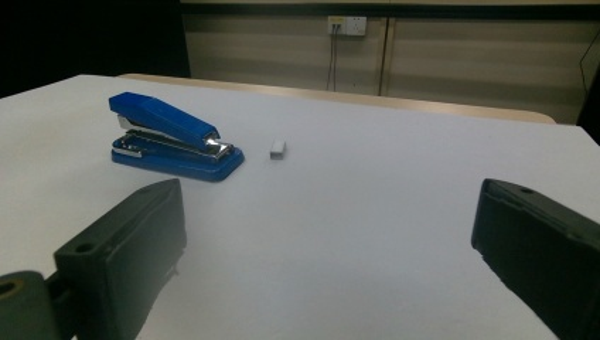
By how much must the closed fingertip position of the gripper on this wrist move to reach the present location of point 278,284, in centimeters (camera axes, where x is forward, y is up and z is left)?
(6.7, -6.0, 2.1)

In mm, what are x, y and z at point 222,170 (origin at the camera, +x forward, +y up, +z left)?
(270, -1, 67)

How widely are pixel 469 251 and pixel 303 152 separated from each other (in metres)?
0.17

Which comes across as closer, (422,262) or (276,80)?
(422,262)

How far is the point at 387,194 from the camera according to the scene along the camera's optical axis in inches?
9.70

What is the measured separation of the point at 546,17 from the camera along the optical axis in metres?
1.17

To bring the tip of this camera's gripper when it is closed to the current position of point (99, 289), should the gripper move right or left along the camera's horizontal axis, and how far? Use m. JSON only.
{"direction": "left", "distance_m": 0.046}

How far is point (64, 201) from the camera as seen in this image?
0.25 m

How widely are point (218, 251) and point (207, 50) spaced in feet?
5.49

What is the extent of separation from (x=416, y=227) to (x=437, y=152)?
11.6 cm

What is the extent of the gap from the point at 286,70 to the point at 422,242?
1490 millimetres

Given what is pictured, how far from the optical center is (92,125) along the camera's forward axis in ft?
1.26

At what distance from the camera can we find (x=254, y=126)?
365mm

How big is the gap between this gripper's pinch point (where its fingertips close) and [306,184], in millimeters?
150

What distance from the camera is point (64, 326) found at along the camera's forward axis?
56mm

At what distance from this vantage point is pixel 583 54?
118.4 cm

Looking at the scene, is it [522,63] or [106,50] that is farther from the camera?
[522,63]

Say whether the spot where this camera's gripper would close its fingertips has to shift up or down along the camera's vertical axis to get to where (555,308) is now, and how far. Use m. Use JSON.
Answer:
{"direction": "down", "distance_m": 0.023}

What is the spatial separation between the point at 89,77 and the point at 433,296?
668 millimetres

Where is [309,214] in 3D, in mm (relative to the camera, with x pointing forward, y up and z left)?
(230, -34, -7)

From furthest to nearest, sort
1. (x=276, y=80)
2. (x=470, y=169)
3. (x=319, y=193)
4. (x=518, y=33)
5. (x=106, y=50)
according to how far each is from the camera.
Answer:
(x=276, y=80), (x=518, y=33), (x=106, y=50), (x=470, y=169), (x=319, y=193)

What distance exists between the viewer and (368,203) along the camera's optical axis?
0.24 m

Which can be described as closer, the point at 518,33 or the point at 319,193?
the point at 319,193

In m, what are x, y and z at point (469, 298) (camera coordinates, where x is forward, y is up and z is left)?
(0.167, -0.070, -0.093)

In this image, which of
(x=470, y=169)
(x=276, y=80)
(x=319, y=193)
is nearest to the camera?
(x=319, y=193)

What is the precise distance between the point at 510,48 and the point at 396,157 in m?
1.33

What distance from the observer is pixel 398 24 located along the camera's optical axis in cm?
133.9
